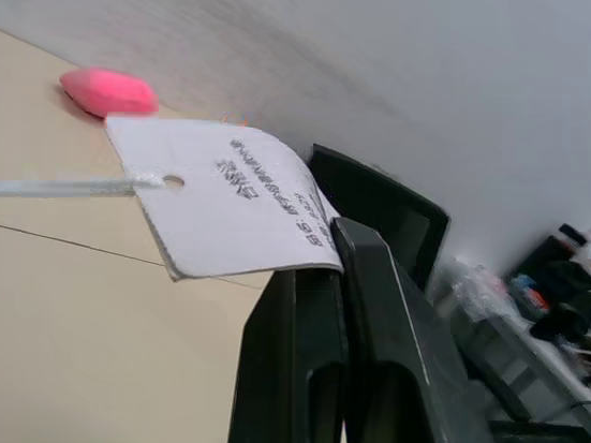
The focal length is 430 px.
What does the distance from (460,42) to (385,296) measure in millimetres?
901

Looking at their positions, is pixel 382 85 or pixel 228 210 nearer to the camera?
pixel 228 210

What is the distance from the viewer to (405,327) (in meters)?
0.062

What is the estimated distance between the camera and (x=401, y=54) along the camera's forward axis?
81.7cm

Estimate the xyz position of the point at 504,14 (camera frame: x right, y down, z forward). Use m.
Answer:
(0.408, -0.405, 0.819)

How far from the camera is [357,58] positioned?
0.802 metres

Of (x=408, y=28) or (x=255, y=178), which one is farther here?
(x=408, y=28)

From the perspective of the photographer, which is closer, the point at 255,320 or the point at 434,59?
the point at 255,320

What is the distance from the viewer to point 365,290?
65 millimetres

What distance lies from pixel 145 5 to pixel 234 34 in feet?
0.482

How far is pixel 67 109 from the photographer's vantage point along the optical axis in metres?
0.490

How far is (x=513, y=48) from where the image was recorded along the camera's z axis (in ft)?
2.817

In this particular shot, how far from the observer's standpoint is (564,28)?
33.96 inches

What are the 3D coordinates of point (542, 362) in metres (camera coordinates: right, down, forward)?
(0.623, 0.355, 1.076)

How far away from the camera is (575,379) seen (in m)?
1.061

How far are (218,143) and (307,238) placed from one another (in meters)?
0.030

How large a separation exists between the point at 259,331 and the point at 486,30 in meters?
0.937

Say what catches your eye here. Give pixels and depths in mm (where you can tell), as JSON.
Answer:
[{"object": "white tag", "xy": [221, 198], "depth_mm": 74}, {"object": "white string", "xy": [40, 186]}]
